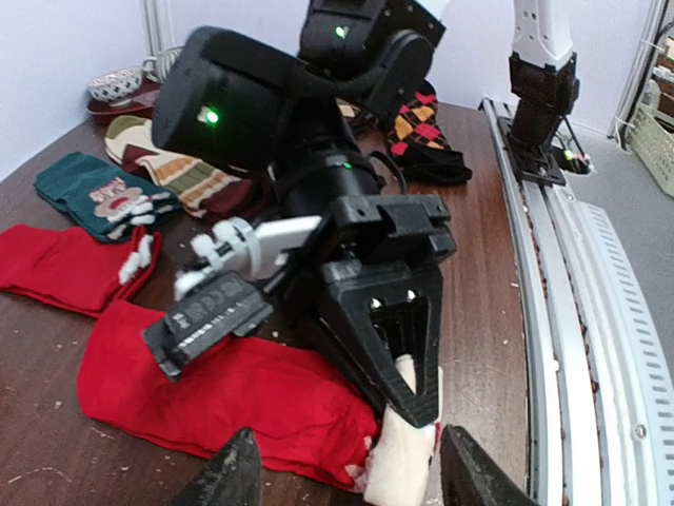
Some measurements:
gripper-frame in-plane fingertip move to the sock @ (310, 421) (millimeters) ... 19 left, then 50 down
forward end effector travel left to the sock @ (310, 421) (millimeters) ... 50
